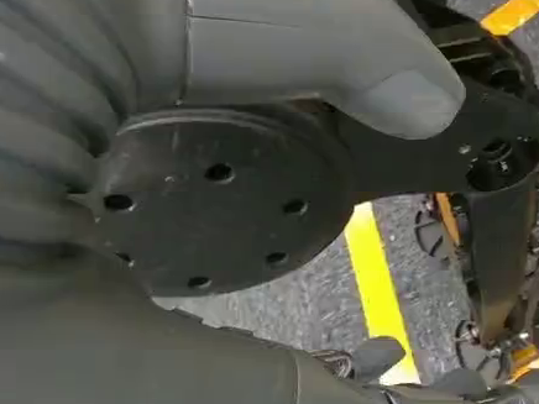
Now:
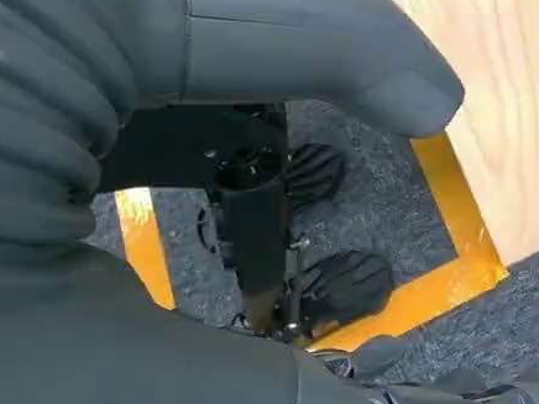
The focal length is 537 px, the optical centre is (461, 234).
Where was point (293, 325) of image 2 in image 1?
[524, 335]
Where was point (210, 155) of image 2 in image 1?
[464, 151]
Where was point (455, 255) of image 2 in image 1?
out of view
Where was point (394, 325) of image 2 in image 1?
out of view
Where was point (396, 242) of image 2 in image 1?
out of view
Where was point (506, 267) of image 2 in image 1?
out of view
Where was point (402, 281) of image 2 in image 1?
out of view
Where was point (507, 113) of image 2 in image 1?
out of view
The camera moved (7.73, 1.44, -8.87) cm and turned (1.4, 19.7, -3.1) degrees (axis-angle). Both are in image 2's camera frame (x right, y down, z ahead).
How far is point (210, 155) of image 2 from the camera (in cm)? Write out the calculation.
Same point in image 1: (464, 151)
Lens distortion: small
Corrected for the turn = (464, 151) rotated by (-1.4, -19.7, 3.1) degrees = (277, 155)
Shift in x = 277 - 210 = 67 px
Pixels from centre = 277 - 461 = -184 px
Depth = (focal length · move right - pixels from centre · move ahead) / shift = (537 · 7.73 - (-184) · (-8.87)) / 67 = (4151.01 - 1632.08) / 67 = 2518.93 / 67 = 37.6 cm
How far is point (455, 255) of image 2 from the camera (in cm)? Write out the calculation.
Same point in image 1: out of view, so can't triangulate
Estimated depth ≈ 83.4 cm
